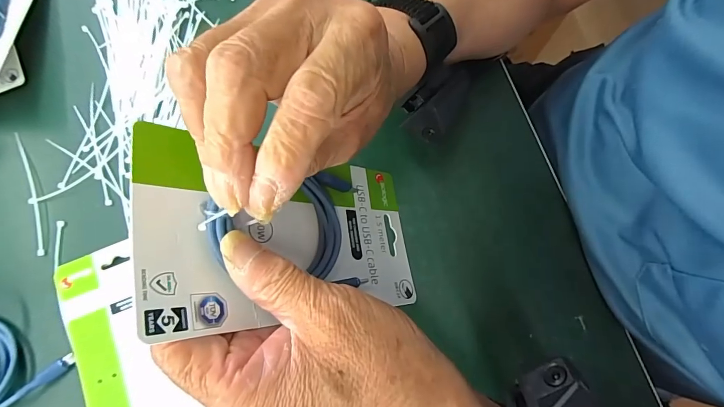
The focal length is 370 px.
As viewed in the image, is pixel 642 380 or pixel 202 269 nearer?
pixel 202 269

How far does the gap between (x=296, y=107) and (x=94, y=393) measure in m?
0.290

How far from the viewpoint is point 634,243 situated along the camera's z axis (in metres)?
0.256

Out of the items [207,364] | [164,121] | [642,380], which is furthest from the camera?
[164,121]

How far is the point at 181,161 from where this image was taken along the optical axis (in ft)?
0.597

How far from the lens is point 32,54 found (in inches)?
13.48

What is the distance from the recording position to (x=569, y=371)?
0.178 meters

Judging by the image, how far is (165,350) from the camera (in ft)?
0.492

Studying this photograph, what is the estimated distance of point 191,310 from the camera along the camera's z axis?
0.531ft

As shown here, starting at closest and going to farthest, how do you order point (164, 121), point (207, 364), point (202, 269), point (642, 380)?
point (207, 364) → point (202, 269) → point (642, 380) → point (164, 121)

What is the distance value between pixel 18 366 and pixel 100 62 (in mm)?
264

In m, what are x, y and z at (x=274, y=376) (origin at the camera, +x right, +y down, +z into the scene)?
(-0.035, 0.070, 0.152)

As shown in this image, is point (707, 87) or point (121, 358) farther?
point (121, 358)

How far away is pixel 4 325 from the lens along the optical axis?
0.976 feet

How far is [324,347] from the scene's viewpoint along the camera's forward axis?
15.5 cm

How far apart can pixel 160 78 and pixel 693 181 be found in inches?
15.35

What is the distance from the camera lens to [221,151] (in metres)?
0.135

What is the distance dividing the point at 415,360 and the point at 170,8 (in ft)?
1.220

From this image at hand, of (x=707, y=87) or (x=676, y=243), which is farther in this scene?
(x=676, y=243)

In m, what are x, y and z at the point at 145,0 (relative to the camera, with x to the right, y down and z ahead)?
(-0.202, -0.190, 0.349)

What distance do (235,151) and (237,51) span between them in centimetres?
3.4

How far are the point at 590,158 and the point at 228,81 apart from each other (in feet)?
0.898

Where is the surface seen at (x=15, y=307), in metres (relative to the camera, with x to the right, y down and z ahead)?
(-0.285, 0.085, 0.308)
